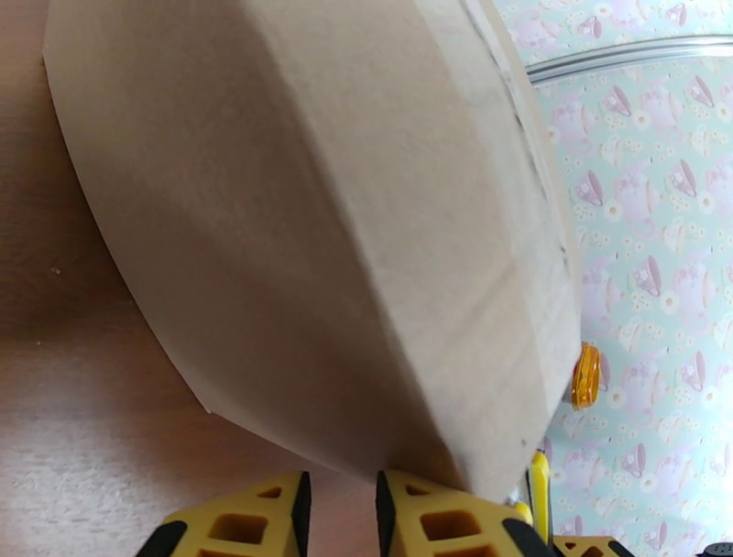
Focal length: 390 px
- camera-nearest of the spot at x=508, y=393 and the spot at x=181, y=437: spot at x=508, y=393
- est. distance the spot at x=91, y=216 to the spot at x=162, y=469 (mm): 139
- the spot at x=665, y=381 z distance from camera (mm): 456
- viewer distance to the spot at x=465, y=251 (mm): 72
- further back: the spot at x=619, y=240 or the spot at x=91, y=216: spot at x=619, y=240
- real distance the spot at x=619, y=240 to the spot at x=465, y=251 (mm): 650
- the spot at x=162, y=469 distance from viewpoint (mm): 176
- distance between the spot at x=508, y=393 and the spot at x=665, y=381 (mm): 636
